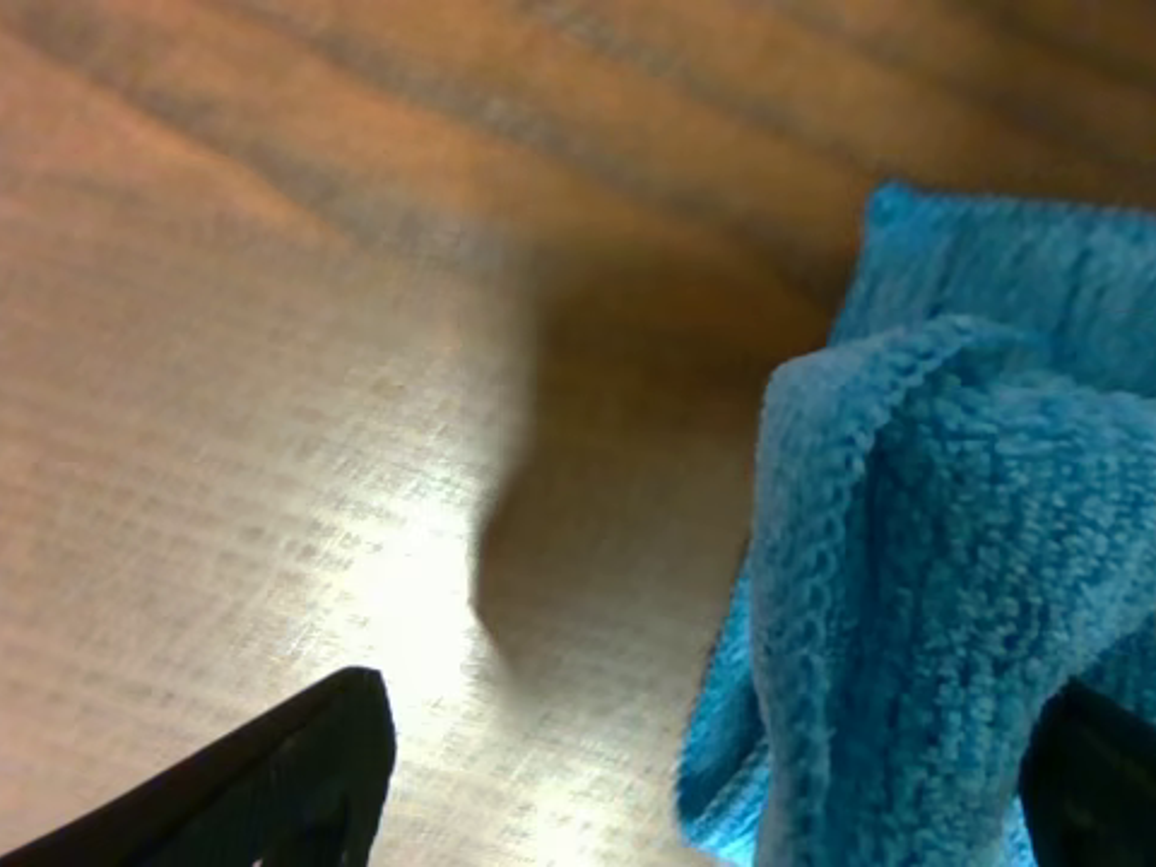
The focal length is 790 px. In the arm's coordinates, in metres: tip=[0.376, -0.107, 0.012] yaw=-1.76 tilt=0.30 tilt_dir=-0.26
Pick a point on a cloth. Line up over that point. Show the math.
Cloth: pixel (1111, 453)
Spot straight below the gripper: (688, 640)
Gap right in the image ≈ 0.049 m
Gap up in the image ≈ 0.032 m
Image right, in the arm's axes = (cos(yaw), sin(yaw)) = (cos(-1.76), sin(-1.76)) = (-0.188, -0.982)
Image up, in the arm's axes = (-sin(yaw), cos(yaw)) = (0.982, -0.188)
Move = gap right × image right + gap up × image up = 0.049 × (-0.188, -0.982) + 0.032 × (0.982, -0.188) = (0.022, -0.054) m
Target = tip + move = (0.376, -0.107) + (0.022, -0.054) = (0.398, -0.161) m
Length of the move = √(0.022² + (-0.054)²) = 0.058 m
Lined up already (within 0.02 m)? 0.058 ≥ 0.02, so no
